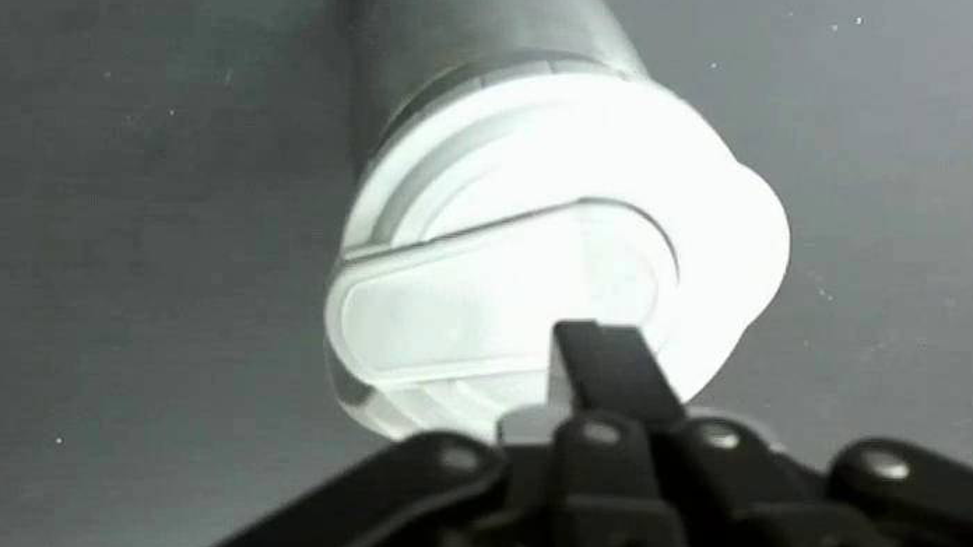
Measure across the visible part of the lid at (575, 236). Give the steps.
Actual size ≈ 8.6 cm
Edges: (331, 285), (776, 197)
Size in pixels = √((776 − 331)² + (285 − 197)²) = 454 px
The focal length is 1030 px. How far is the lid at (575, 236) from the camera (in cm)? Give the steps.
Depth = focal length × actual size / size in pixels = 1030 × 8.6 / 454 = 19.5 cm
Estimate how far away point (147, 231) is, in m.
0.464
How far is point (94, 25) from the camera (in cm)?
42.2
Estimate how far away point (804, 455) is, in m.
0.537
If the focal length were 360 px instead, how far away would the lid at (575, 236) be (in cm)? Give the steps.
Depth = focal length × actual size / size in pixels = 360 × 8.6 / 454 = 6.8 cm
